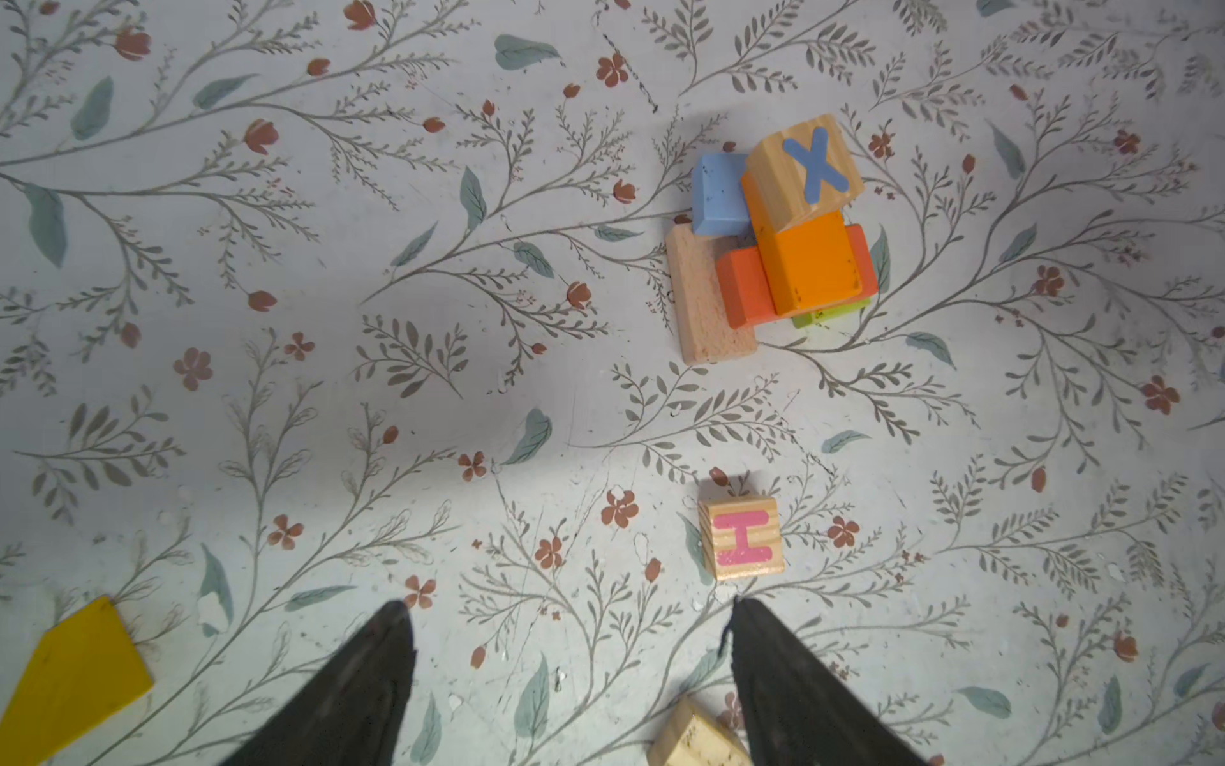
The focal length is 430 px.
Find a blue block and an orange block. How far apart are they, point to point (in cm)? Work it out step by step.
Blue block: at (720, 196), depth ≈ 18.2 cm
Orange block: at (816, 265), depth ≈ 16.5 cm
Difference in the image plane ≈ 4.4 cm
Depth difference = 18.2 − 16.5 = 1.7 cm
Distance = √(difference in the image plane² + depth difference²) = √(4.4² + 1.7²) = 4.7 cm
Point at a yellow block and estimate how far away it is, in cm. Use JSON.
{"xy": [72, 675], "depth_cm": 16.4}
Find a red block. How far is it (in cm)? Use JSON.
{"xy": [742, 286], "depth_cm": 17.8}
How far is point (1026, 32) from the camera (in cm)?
23.3
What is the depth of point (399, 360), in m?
0.197
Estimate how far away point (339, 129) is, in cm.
20.6
